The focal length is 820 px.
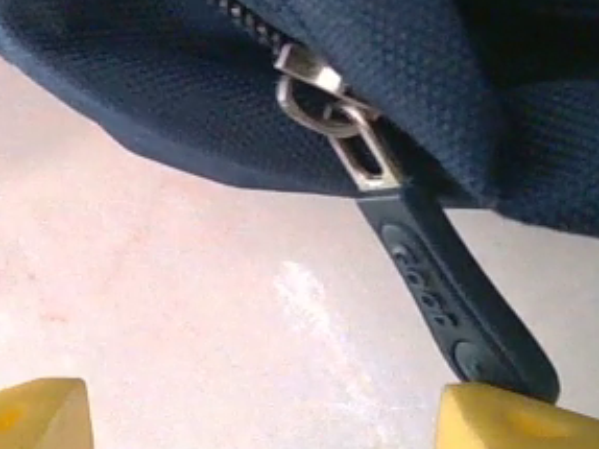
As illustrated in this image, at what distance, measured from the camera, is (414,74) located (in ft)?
0.240

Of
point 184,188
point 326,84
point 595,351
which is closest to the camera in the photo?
point 326,84

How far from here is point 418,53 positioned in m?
0.072

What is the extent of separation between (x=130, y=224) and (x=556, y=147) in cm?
15.6

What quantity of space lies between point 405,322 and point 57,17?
103mm

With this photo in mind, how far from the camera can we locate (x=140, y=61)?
9.5 centimetres

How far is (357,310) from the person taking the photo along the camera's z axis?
0.177 meters

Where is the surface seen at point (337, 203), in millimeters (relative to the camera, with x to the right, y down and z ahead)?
(8, -5, 182)

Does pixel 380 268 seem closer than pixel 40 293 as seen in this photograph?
Yes

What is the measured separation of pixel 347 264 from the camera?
0.179 m

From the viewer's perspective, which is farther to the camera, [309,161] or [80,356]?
[80,356]

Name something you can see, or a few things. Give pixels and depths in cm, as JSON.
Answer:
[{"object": "metal slider", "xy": [330, 128], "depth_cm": 8.7}]

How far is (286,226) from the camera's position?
18.9 cm

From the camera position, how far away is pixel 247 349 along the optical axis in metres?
0.193

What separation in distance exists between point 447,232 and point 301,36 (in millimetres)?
28

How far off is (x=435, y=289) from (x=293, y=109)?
0.026 meters

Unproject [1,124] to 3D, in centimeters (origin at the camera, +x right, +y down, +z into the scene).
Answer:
(-9.7, -3.2, 25.9)

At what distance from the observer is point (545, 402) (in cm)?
9.0
